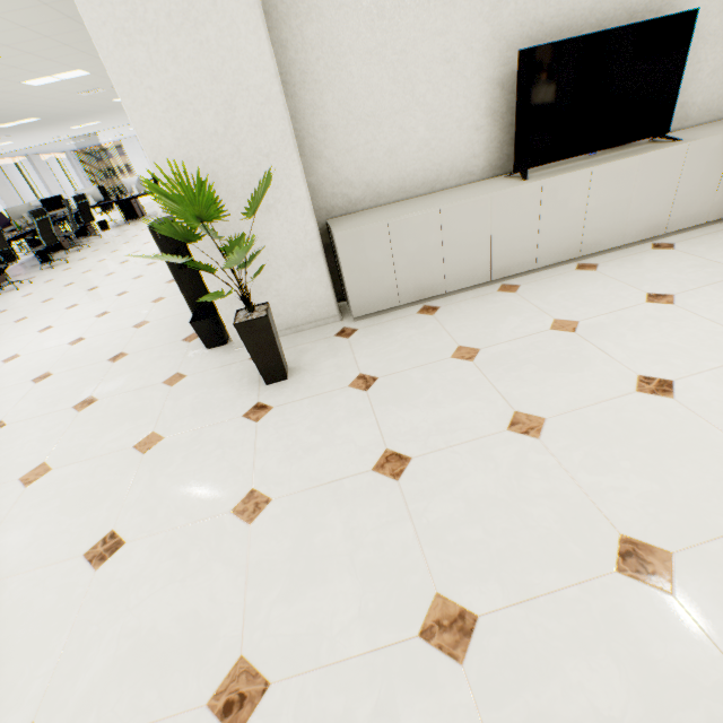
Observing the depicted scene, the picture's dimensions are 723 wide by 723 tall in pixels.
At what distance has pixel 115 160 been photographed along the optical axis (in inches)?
2992

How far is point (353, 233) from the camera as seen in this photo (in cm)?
284

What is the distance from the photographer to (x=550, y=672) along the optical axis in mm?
1122

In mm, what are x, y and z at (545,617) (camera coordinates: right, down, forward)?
(629, 876, 1238)

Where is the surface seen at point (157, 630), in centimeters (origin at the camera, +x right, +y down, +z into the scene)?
(-81, 108, 144)

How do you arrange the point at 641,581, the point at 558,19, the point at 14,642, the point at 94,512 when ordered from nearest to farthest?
the point at 641,581 < the point at 14,642 < the point at 94,512 < the point at 558,19

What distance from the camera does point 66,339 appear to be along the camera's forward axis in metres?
4.33

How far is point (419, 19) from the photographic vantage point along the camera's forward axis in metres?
2.64

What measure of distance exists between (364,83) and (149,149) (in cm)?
165

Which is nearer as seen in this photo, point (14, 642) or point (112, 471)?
point (14, 642)

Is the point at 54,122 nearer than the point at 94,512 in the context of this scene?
No

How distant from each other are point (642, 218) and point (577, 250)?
0.62m

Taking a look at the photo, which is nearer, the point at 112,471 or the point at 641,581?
the point at 641,581

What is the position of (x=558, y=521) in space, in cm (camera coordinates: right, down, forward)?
(81, 66, 149)

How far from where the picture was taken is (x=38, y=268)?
8562 mm

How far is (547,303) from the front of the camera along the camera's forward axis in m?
2.89

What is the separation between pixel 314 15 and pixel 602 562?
11.7 ft

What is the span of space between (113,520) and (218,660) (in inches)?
41.4

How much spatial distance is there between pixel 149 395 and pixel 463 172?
10.9 ft

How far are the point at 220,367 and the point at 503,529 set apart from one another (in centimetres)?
245

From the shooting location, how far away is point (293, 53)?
8.53 ft

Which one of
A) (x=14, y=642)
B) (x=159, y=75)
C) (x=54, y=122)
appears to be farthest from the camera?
(x=54, y=122)

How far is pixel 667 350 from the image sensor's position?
2.18 meters
